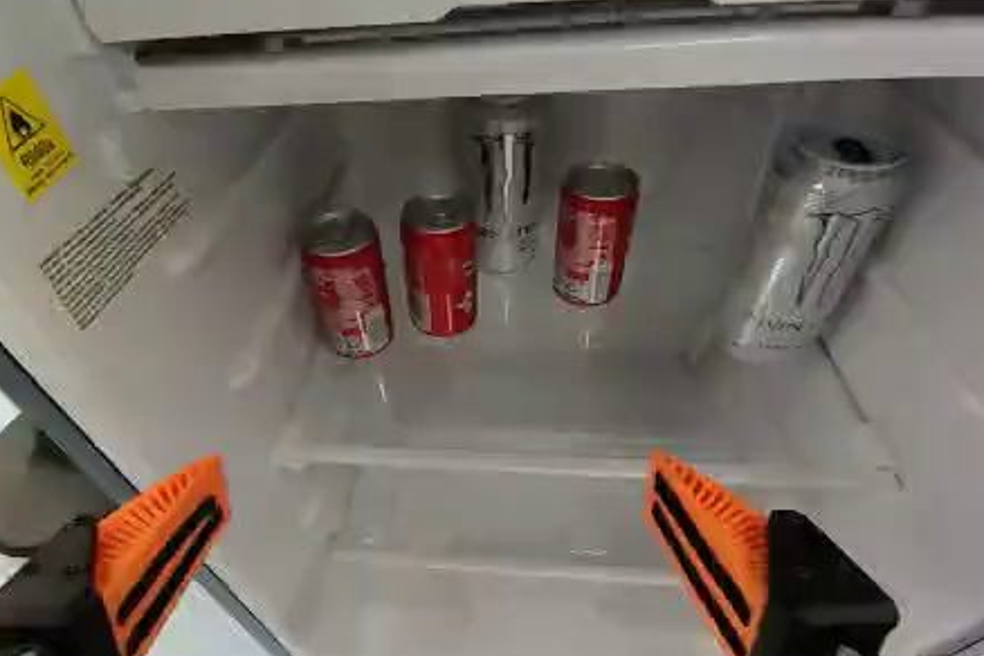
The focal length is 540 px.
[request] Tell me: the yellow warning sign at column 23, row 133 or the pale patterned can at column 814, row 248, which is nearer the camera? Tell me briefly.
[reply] The yellow warning sign, I think.
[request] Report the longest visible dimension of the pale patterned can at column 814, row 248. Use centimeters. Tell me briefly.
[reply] Looks like 14.7 cm.
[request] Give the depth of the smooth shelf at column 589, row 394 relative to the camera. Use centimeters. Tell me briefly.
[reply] About 59.2 cm from the camera.
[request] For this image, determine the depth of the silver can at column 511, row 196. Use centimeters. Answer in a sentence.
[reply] The camera is 43.6 cm from the silver can at column 511, row 196.
